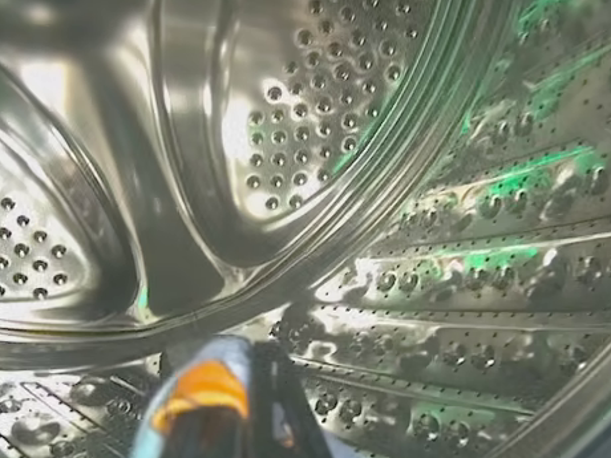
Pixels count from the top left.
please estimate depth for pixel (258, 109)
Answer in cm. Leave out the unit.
36

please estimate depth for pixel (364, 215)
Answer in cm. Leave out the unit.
39

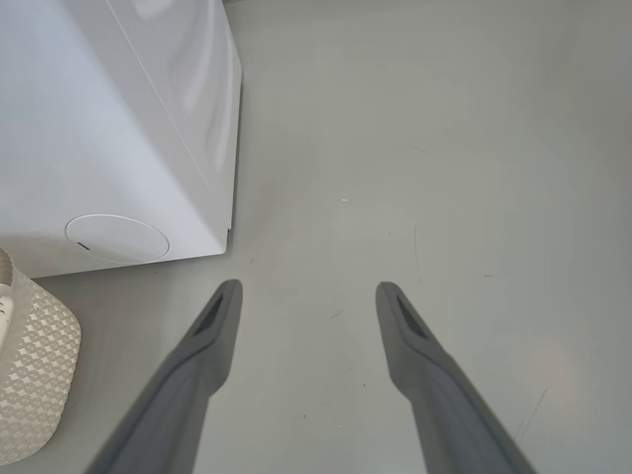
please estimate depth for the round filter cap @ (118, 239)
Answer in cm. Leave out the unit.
37

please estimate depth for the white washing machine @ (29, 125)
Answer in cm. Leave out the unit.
23

